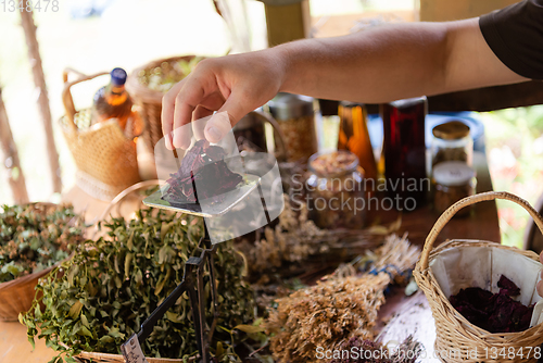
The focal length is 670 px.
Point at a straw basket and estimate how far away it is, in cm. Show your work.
Position in the image: (100, 147)
Endpoints: (64, 71), (120, 191)
Size in the image = sqrt((120 - 64)**2 + (191 - 71)**2) = 132 px
Actual size ~ 29.0 cm
Depth = focal length * actual size / size in the image = 670 * 29.0 / 132 = 147.2 cm
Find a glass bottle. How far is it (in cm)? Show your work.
Position in the image: (405, 150)
Endpoints: (403, 100), (409, 204)
Size in the image = sqrt((409 - 403)**2 + (204 - 100)**2) = 104 px
Actual size ~ 21.4 cm
Depth = focal length * actual size / size in the image = 670 * 21.4 / 104 = 137.9 cm
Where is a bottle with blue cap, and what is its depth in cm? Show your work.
Position in the image: (113, 100)
Endpoints: (109, 119), (120, 69)
Size in the image = sqrt((120 - 109)**2 + (119 - 69)**2) = 51 px
Actual size ~ 10.7 cm
Depth = focal length * actual size / size in the image = 670 * 10.7 / 51 = 140.6 cm
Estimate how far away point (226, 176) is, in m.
0.94
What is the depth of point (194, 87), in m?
1.02
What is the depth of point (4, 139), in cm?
179.8
